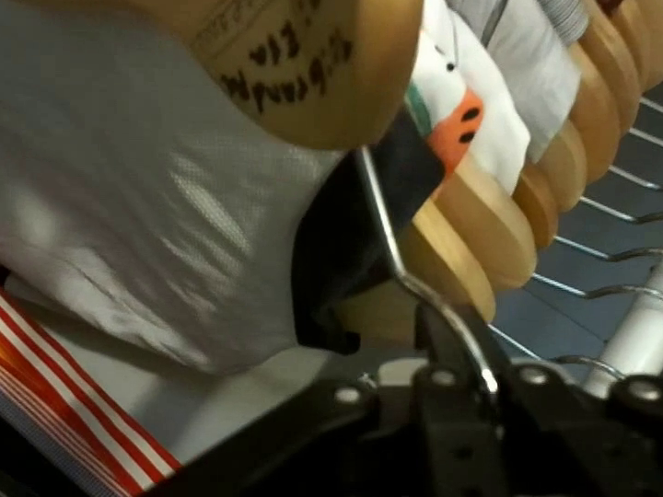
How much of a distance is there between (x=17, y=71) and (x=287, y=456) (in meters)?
0.253

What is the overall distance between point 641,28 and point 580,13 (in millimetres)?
46

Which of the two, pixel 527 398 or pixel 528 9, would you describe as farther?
pixel 528 9

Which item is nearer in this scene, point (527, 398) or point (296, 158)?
point (527, 398)

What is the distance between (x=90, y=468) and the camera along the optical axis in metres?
0.389

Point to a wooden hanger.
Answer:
[330, 48]

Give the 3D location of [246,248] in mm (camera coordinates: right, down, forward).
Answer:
(-37, 0, 289)

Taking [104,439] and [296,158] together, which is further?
[104,439]

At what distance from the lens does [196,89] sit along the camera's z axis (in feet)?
0.803

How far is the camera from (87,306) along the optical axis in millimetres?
448

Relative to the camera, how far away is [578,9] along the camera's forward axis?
10.12 inches

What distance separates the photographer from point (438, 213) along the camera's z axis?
10.50 inches

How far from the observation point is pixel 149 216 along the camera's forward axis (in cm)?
31.8

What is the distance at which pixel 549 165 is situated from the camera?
10.96 inches

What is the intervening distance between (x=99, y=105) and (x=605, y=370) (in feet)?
0.771

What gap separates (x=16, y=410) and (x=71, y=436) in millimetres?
35

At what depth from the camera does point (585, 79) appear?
270 millimetres

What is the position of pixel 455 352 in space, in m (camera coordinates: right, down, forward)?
(0.026, 0.022, 0.139)
